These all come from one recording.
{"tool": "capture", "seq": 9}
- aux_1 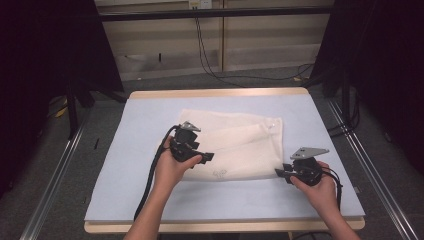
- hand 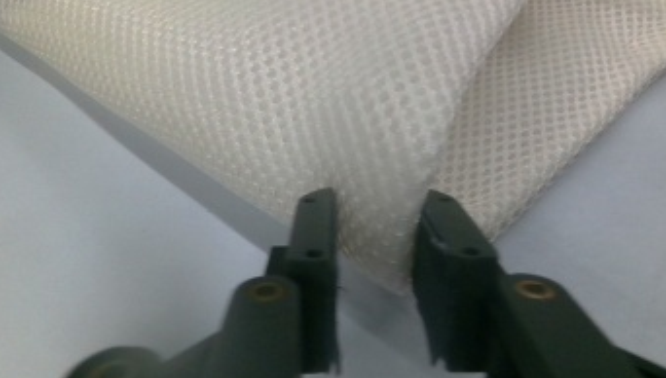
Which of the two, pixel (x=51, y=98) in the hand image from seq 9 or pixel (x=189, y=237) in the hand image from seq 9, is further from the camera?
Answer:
pixel (x=51, y=98) in the hand image from seq 9
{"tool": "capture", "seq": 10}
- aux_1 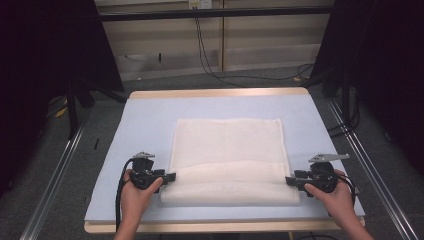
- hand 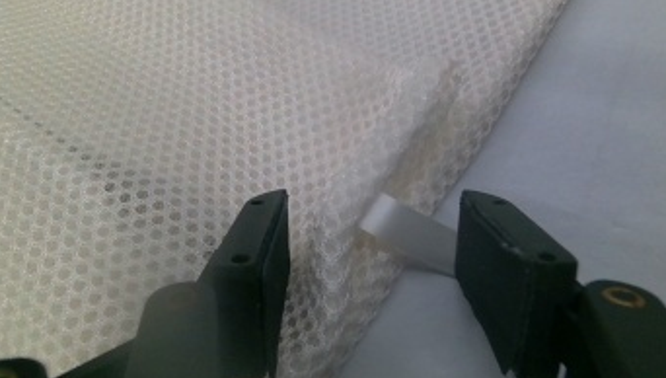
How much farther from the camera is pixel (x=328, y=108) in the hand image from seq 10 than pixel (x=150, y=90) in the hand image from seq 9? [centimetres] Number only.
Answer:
3.5
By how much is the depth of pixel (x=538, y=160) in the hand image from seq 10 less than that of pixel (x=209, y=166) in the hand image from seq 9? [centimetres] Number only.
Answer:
2.3
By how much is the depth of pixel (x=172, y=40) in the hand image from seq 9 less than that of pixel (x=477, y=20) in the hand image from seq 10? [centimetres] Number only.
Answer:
2.3
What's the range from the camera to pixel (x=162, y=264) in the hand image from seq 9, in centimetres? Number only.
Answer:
13.7
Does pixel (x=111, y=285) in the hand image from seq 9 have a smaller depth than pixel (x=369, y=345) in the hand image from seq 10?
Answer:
No.
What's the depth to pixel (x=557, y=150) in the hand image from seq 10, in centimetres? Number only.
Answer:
12.0
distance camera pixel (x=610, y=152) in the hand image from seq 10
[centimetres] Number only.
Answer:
11.6
